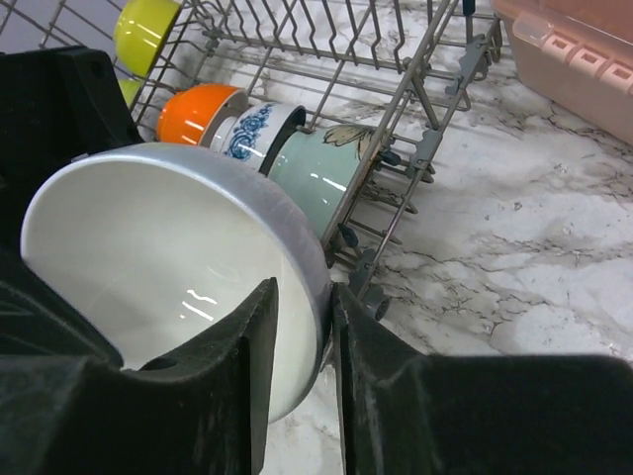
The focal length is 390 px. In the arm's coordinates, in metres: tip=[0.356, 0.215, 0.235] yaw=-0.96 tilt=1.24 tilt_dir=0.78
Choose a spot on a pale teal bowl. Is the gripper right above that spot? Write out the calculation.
Pale teal bowl: at (316, 163)
Going straight down, the gripper lands at: (430, 334)
Gap right in the picture: about -0.035 m
Gap up in the picture: about 0.105 m
Picture right, in the arm's axes = (cos(yaw), sin(yaw)) = (cos(-0.96), sin(-0.96)) = (0.574, -0.819)
Picture up, in the arm's axes = (-sin(yaw), cos(yaw)) = (0.819, 0.574)
Move = gap right * picture right + gap up * picture up = -0.035 * (0.574, -0.819) + 0.105 * (0.819, 0.574) = (0.066, 0.089) m
Goal = tip + move = (0.356, 0.215) + (0.066, 0.089) = (0.422, 0.304) m
Distance to move = sqrt(0.066^2 + 0.089^2) = 0.111 m
Lined up (within 0.02 m)? 0.111 >= 0.02, so no
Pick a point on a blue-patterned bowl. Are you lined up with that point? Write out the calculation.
Blue-patterned bowl: at (252, 129)
Going straight down, the gripper lands at: (430, 334)
Gap right in the picture: about -0.092 m
Gap up in the picture: about 0.152 m
Picture right, in the arm's axes = (cos(yaw), sin(yaw)) = (cos(-0.96), sin(-0.96)) = (0.574, -0.819)
Picture up, in the arm's axes = (-sin(yaw), cos(yaw)) = (0.819, 0.574)
Move = gap right * picture right + gap up * picture up = -0.092 * (0.574, -0.819) + 0.152 * (0.819, 0.574) = (0.072, 0.163) m
Goal = tip + move = (0.356, 0.215) + (0.072, 0.163) = (0.428, 0.378) m
Distance to move = sqrt(0.072^2 + 0.163^2) = 0.178 m
Lined up (within 0.02 m)? 0.178 >= 0.02, so no
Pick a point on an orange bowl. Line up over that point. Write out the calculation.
Orange bowl: at (198, 111)
Going straight down, the gripper lands at: (430, 334)
Gap right in the picture: about -0.158 m
Gap up in the picture: about 0.196 m
Picture right, in the arm's axes = (cos(yaw), sin(yaw)) = (cos(-0.96), sin(-0.96)) = (0.574, -0.819)
Picture up, in the arm's axes = (-sin(yaw), cos(yaw)) = (0.819, 0.574)
Move = gap right * picture right + gap up * picture up = -0.158 * (0.574, -0.819) + 0.196 * (0.819, 0.574) = (0.070, 0.242) m
Goal = tip + move = (0.356, 0.215) + (0.070, 0.242) = (0.426, 0.457) m
Distance to move = sqrt(0.070^2 + 0.242^2) = 0.252 m
Already lined up (within 0.02 m)? 0.252 >= 0.02, so no
